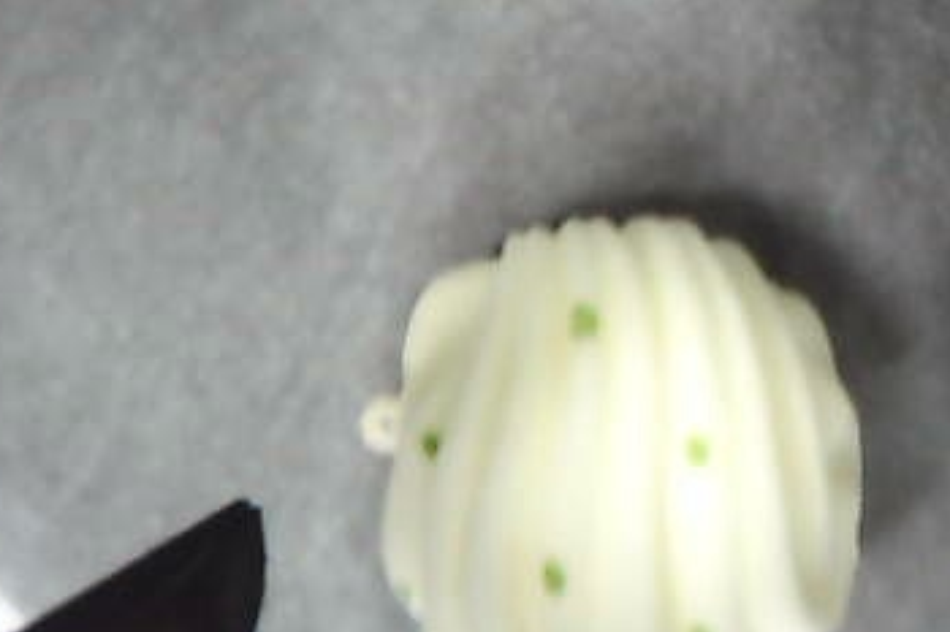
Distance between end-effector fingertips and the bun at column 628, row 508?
0.5 cm
